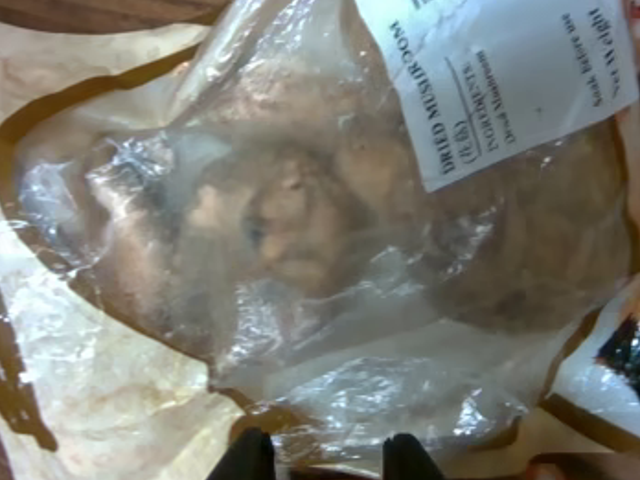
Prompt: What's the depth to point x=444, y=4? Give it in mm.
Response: 99 mm

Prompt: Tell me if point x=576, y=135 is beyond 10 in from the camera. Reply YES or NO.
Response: NO

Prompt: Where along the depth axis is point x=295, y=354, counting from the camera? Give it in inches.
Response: 4.8 in

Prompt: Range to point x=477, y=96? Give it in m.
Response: 0.101 m

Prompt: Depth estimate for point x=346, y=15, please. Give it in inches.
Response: 4.3 in

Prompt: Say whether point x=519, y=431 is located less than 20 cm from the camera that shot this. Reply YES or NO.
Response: YES

